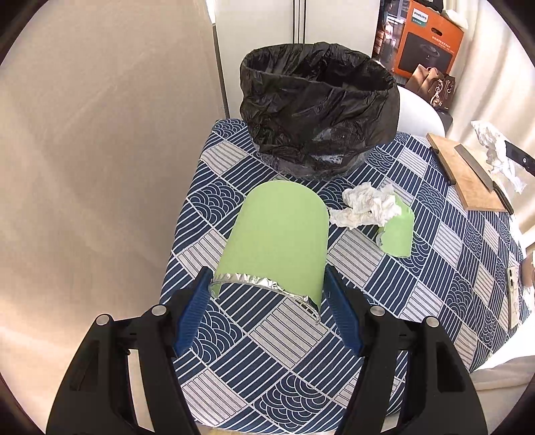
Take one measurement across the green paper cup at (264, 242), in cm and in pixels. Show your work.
True span ≈ 5.5 cm
Edges: (229, 234), (326, 256)
Span in the image = √((326 - 229)² + (256 - 234)²) = 99 px
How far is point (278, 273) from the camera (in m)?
0.09
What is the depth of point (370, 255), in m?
0.28
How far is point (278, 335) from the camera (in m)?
0.23
